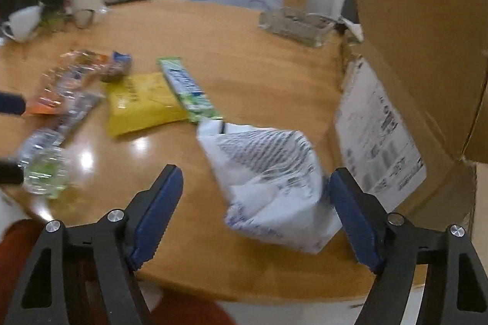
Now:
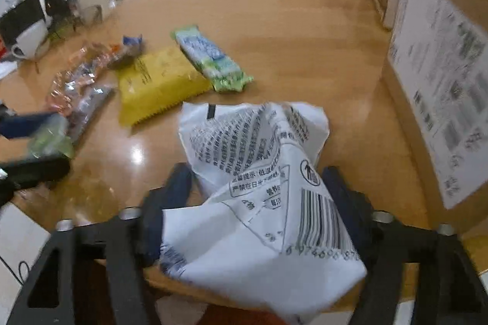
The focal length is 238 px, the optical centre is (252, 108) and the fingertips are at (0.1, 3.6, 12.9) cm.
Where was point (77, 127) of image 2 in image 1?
[65, 126]
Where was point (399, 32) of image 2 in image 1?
[345, 101]
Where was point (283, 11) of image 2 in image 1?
[256, 58]
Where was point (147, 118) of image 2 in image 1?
[131, 132]
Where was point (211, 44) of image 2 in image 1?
[192, 80]
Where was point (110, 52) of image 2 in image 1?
[100, 62]
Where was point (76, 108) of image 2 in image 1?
[66, 108]
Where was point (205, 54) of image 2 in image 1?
[186, 88]
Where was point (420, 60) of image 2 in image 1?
[355, 126]
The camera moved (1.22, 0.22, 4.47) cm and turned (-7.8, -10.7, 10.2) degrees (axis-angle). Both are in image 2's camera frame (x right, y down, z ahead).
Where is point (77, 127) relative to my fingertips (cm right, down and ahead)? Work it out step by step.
Match in image 1: (65, 126)
Lens distortion: too large to triangulate
Depth ≈ 16.6 cm
Right of the camera ≈ -15.4 cm
Down from the camera ≈ 1.7 cm
Offset = (right, down, depth) − fingertips = (-15.4, 1.7, 16.6) − (0.1, 3.6, 12.9) = (-15.5, -1.9, 3.7) cm
Would the fingertips close on that exact spot? no
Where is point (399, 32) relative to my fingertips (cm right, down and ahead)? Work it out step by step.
Match in image 1: (345, 101)
Lens distortion: too large to triangulate
Depth ≈ 14.0 cm
Right of the camera ≈ 10.5 cm
Down from the camera ≈ -5.4 cm
Offset = (right, down, depth) − fingertips = (10.5, -5.4, 14.0) − (0.1, 3.6, 12.9) = (10.4, -9.0, 1.1) cm
Would the fingertips close on that exact spot? no
